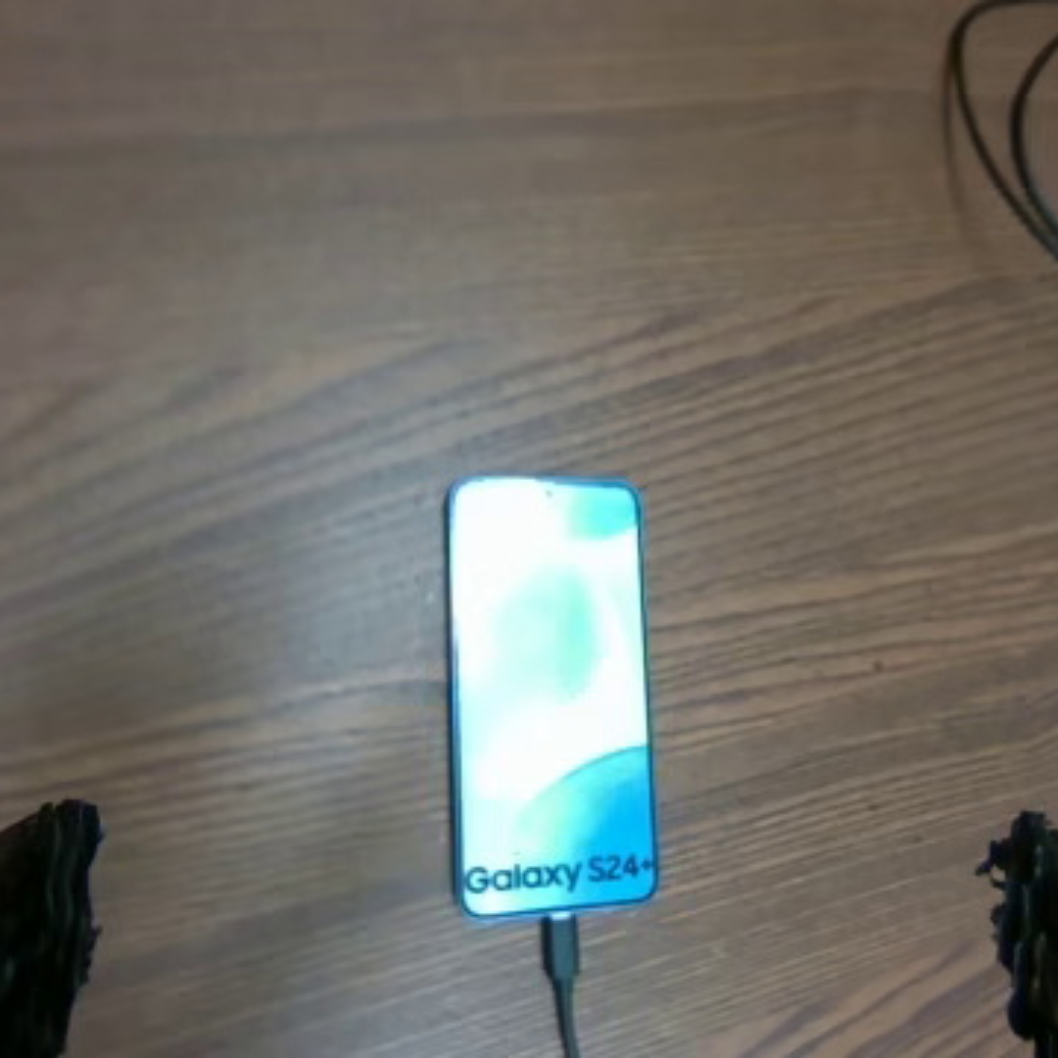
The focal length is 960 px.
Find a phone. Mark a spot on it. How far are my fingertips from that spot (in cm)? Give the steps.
Where the fingertips would meet: pixel (548, 870), depth ≈ 9.5 cm
Phone: pixel (551, 709), depth ≈ 35.1 cm
Ahead = object depth − fingertip depth = 35.1 − 9.5 = 25.6 cm
Right of the fingertips ≈ -0.2 cm
Down from the fingertips ≈ 3.2 cm
Straight-line distance = √(ahead² + right² + down²) = √(25.6² + (-0.2)² + 3.2²) = 25.8 cm
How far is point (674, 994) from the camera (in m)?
0.356
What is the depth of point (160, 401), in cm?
33.7
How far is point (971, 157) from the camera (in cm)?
46.3
